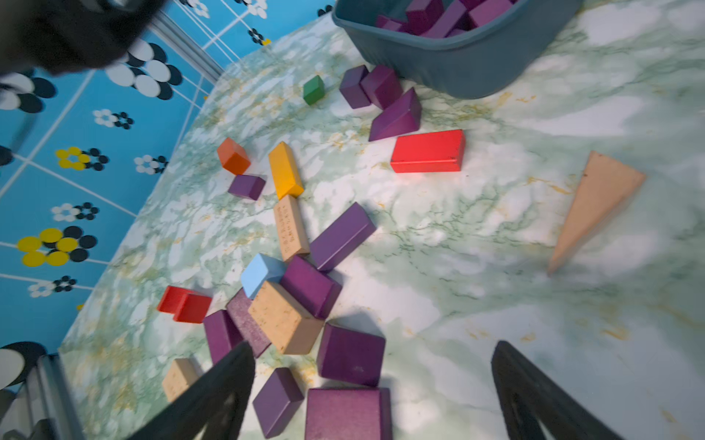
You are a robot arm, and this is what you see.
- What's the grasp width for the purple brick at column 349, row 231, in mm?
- 31 mm
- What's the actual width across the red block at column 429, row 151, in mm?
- 32 mm
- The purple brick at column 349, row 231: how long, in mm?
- 62 mm
